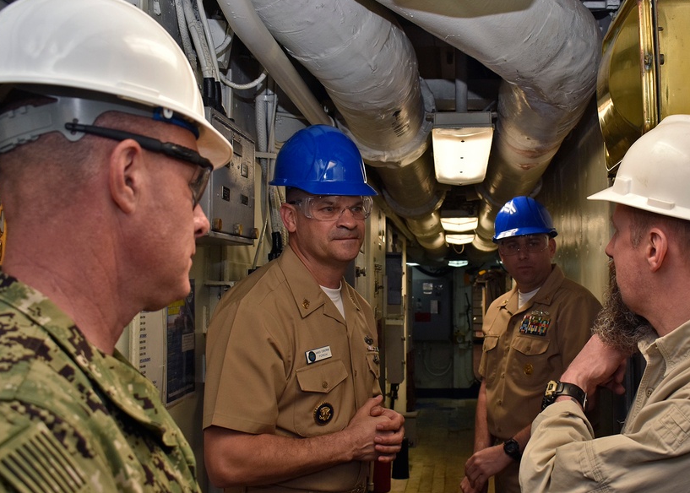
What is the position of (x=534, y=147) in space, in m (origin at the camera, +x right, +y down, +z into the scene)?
(1.00, -0.52, 3.26)

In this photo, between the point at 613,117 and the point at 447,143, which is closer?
the point at 613,117

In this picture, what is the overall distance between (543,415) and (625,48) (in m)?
1.11

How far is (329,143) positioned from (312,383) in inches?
34.0

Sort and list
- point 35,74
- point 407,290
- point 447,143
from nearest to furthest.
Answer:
point 35,74, point 447,143, point 407,290

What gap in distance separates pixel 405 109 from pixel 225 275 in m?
1.11

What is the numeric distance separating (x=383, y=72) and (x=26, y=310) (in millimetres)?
1813

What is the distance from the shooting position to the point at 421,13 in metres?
1.85

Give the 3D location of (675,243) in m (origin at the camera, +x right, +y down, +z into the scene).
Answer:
(0.75, -0.01, 1.40)

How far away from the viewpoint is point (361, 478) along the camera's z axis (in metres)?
2.05

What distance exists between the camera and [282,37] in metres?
2.00

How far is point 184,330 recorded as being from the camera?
2224mm

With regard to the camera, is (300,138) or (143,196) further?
(300,138)

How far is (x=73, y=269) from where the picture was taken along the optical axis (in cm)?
80

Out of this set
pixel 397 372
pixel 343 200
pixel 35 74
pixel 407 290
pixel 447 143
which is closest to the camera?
pixel 35 74

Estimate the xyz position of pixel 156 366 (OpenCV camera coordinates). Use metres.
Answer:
(-0.59, 0.38, 1.98)

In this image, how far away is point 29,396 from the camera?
63 centimetres

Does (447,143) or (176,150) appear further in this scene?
(447,143)

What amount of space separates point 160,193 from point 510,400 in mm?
2360

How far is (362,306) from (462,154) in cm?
143

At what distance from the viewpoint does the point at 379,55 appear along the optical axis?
220 cm

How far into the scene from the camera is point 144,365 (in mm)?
1899

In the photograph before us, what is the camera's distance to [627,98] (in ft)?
6.00
